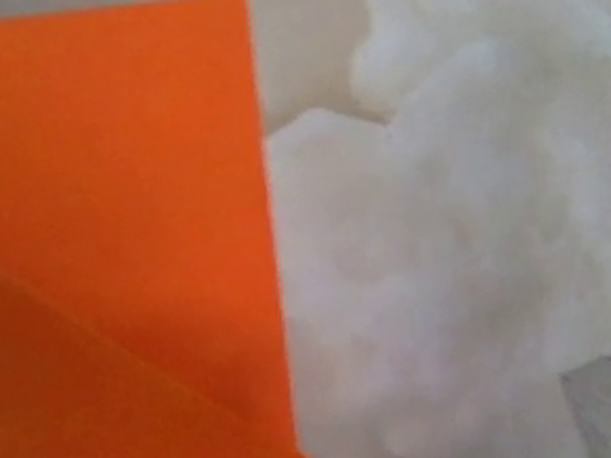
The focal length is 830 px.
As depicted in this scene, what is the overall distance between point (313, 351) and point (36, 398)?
0.183 feet

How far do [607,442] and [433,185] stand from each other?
68 mm

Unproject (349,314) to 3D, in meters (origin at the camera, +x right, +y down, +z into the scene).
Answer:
(0.008, 0.015, 0.146)

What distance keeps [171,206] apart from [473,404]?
84 mm

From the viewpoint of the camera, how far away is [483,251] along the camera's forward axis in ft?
0.55

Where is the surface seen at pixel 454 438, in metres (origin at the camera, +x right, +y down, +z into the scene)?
(0.031, 0.043, 0.166)

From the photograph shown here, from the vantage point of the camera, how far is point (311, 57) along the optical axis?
0.14 meters

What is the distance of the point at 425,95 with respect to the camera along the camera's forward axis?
15.4cm

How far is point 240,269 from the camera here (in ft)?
0.41

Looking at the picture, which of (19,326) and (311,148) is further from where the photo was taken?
(311,148)

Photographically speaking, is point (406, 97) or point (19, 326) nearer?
point (19, 326)

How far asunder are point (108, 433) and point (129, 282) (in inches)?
0.93

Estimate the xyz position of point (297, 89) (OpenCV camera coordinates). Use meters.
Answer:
(-0.001, -0.022, 0.135)

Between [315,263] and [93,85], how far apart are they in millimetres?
49

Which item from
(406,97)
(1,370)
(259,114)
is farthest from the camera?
(406,97)

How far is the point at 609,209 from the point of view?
19.5 cm

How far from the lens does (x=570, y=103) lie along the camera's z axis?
0.598 feet

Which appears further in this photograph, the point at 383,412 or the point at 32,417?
the point at 383,412

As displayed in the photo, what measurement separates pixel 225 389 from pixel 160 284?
0.067 ft

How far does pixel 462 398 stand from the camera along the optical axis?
0.547 feet

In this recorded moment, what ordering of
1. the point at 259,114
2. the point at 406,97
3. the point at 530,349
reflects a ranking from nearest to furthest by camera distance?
the point at 259,114 → the point at 406,97 → the point at 530,349

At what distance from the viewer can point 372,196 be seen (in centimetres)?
14.7

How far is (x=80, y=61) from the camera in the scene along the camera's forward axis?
0.11 meters
